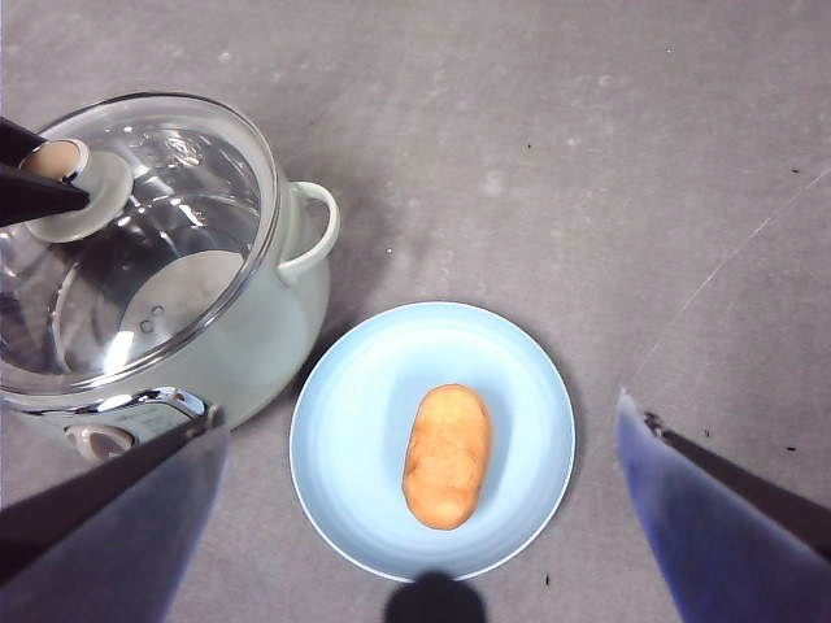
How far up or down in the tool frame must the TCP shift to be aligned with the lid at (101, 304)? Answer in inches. down by 3.9 in
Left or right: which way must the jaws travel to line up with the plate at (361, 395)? left
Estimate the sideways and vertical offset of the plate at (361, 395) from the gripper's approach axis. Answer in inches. left by 1.9 in and down by 6.0 in
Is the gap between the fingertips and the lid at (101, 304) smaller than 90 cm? yes
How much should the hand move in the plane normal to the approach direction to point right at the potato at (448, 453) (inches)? right by 0.6 in and down by 5.7 in
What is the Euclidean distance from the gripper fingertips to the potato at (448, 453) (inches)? roughly 9.5 in
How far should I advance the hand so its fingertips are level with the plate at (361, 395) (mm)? roughly 279 mm
